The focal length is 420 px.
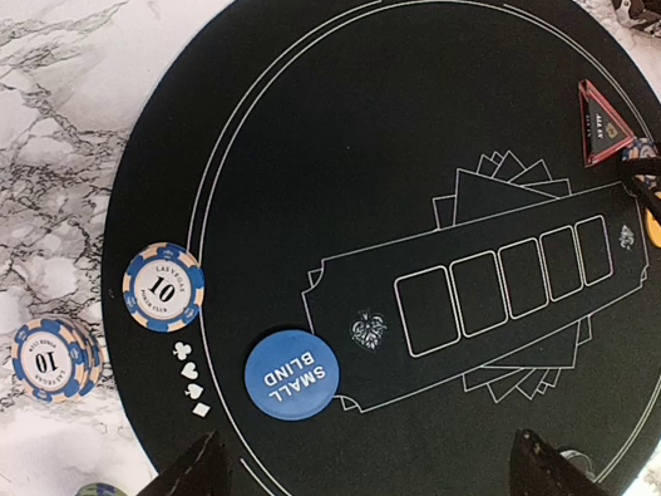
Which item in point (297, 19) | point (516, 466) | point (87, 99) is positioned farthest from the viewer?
point (297, 19)

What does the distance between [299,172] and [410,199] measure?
0.210 ft

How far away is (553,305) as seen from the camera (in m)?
0.25

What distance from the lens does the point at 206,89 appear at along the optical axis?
0.691ft

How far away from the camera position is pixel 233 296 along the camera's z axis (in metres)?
0.21

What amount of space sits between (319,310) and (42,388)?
148 mm

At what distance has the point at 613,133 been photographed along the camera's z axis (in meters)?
0.27

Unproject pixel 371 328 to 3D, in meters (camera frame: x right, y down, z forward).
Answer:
(0.022, 0.043, 0.225)

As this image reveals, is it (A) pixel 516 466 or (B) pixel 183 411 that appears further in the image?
(B) pixel 183 411

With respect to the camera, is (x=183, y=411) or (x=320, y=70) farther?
(x=320, y=70)

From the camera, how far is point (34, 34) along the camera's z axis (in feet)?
0.62

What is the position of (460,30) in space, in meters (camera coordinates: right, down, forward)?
(0.085, -0.145, 0.247)

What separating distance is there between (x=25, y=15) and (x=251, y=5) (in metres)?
0.15

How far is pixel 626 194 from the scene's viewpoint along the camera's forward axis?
0.905 feet

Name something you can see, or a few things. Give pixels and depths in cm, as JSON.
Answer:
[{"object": "single chip", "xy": [163, 286], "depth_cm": 19.0}]

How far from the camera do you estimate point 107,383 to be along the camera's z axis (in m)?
0.20

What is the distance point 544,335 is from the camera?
0.25m

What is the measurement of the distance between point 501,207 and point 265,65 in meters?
0.16
